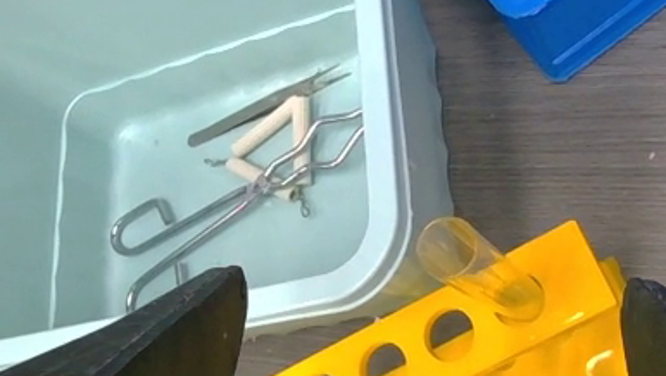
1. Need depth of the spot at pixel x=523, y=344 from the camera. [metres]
About 0.283 metres.
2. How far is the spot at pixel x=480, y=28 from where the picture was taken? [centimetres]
It's roughly 44.1 centimetres from the lens.
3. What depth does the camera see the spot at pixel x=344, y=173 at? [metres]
0.452 metres, roughly.
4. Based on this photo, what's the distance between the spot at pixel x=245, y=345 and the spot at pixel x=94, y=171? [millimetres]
Best guess: 167 millimetres.
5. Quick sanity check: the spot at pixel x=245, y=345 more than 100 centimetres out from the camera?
no
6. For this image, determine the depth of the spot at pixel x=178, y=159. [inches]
About 20.4 inches from the camera.
